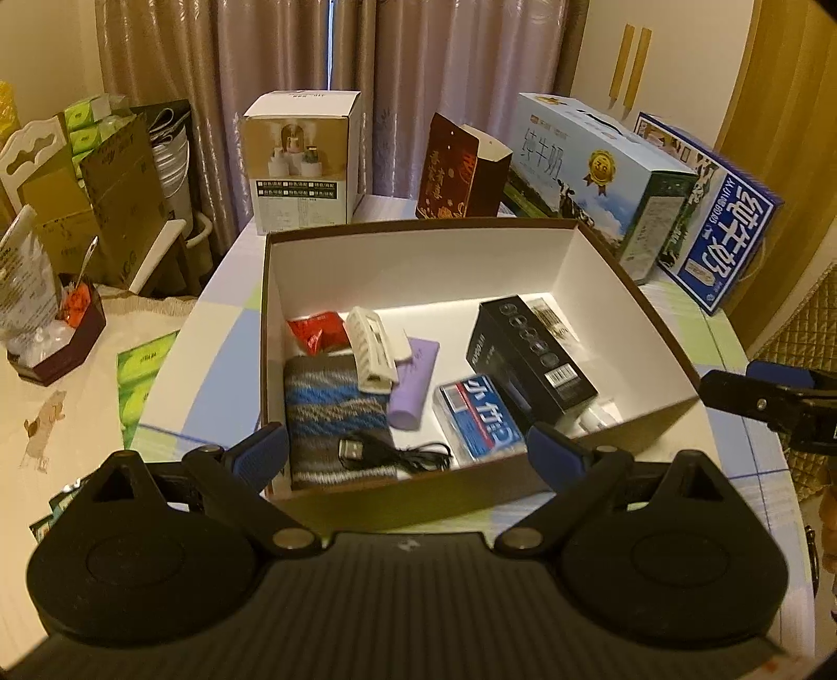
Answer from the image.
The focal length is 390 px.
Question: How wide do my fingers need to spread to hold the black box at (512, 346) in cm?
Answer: 6.9 centimeters.

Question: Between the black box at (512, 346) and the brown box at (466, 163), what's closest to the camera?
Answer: The black box.

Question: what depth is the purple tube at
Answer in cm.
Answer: 34.6 centimeters.

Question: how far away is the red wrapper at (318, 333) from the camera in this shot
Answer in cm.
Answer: 37.5 centimeters.

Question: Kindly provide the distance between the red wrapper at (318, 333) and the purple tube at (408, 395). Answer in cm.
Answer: 10.8 centimeters.

